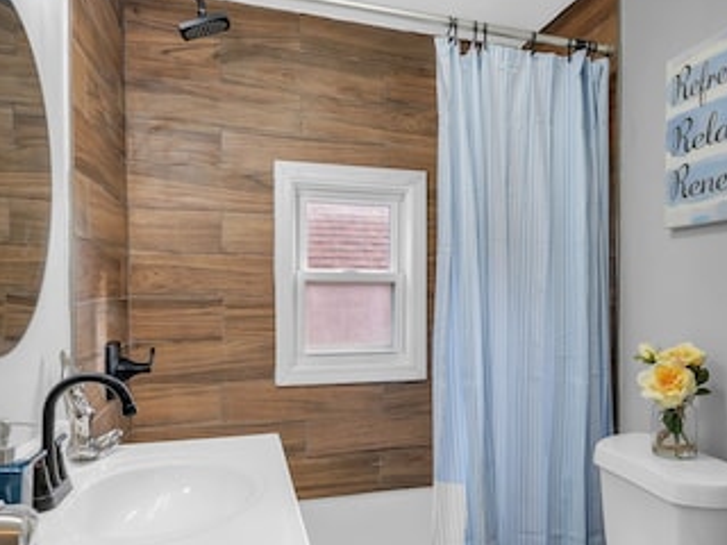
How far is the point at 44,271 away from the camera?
1620 mm

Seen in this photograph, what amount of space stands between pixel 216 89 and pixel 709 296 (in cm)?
193

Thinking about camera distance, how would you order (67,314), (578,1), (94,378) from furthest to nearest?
(578,1) → (67,314) → (94,378)

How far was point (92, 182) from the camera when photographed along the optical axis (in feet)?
6.62

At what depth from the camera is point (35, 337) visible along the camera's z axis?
5.19 ft

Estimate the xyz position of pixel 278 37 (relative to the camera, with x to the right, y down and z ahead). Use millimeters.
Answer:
(-306, -928, 2567)

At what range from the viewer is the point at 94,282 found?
2039 mm

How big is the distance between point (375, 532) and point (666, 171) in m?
1.80

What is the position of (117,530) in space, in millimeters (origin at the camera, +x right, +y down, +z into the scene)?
(-558, 609, 1512)

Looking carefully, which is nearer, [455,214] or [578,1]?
[455,214]

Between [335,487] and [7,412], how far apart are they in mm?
1382

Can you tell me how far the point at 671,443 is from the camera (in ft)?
5.01

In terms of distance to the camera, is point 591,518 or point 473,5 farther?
point 473,5

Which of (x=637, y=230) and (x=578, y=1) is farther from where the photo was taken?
(x=578, y=1)

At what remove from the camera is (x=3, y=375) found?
140cm

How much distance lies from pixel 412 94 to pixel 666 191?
126 centimetres

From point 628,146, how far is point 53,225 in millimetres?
1727

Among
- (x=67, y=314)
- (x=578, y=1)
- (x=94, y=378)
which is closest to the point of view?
(x=94, y=378)

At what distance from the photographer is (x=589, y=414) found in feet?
6.33

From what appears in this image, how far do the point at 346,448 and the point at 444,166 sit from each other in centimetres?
126

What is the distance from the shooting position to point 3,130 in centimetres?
141

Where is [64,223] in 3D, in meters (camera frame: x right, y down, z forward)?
(-0.76, -0.12, 1.76)

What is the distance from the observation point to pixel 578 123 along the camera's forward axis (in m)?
1.98
